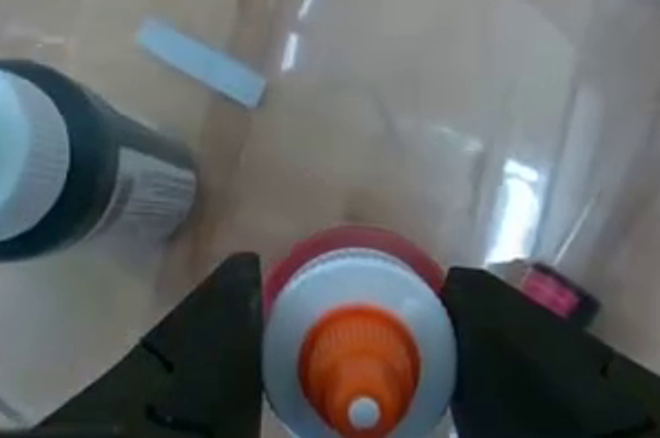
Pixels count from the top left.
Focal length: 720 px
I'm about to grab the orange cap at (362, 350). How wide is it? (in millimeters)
15
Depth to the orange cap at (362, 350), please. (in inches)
3
